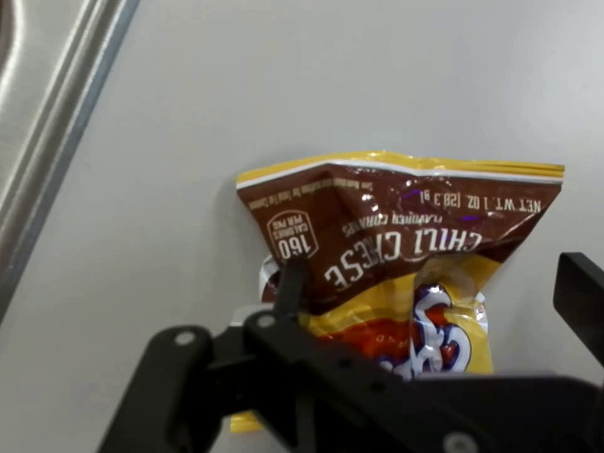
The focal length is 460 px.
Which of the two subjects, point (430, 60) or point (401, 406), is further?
point (430, 60)

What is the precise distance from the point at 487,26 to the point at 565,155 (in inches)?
2.80

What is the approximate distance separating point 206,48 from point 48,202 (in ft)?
0.273

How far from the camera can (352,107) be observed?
0.618 feet

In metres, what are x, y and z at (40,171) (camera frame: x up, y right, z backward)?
(0.020, -0.096, -0.180)

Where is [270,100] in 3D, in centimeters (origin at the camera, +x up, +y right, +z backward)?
(5.0, -1.2, -18.4)

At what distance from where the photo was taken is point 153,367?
100 mm

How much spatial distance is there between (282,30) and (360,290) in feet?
0.344

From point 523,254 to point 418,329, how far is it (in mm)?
77

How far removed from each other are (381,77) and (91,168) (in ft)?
0.390

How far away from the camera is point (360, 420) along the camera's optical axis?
0.255 feet

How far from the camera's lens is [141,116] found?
0.180m

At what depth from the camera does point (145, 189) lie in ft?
0.613

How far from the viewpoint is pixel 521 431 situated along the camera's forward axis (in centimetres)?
7.6

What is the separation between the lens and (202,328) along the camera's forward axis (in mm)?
114

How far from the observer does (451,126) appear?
0.195 m

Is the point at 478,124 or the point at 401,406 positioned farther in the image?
the point at 478,124

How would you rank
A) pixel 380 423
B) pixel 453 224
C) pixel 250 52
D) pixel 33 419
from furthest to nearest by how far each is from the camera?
pixel 33 419 > pixel 250 52 > pixel 453 224 > pixel 380 423

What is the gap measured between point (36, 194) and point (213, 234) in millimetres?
65

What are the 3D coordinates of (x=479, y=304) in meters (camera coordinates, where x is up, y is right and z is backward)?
(-0.034, 0.076, -0.191)

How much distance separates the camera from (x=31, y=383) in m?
0.201

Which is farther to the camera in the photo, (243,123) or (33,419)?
(33,419)

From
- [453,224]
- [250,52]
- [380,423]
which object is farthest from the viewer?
[250,52]
